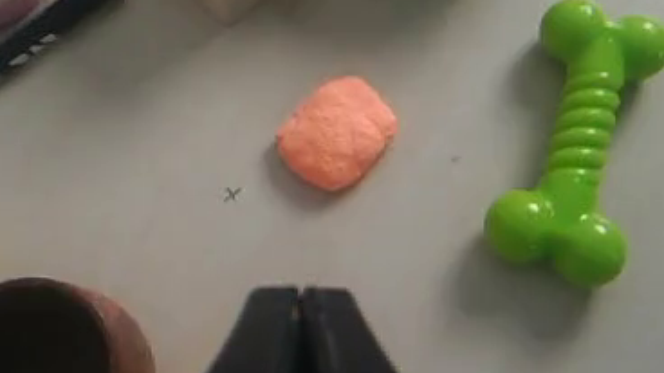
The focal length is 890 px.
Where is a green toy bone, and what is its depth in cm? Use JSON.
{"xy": [545, 222], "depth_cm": 37.5}
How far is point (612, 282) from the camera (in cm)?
39.2
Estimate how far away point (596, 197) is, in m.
0.387
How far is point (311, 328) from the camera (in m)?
0.102
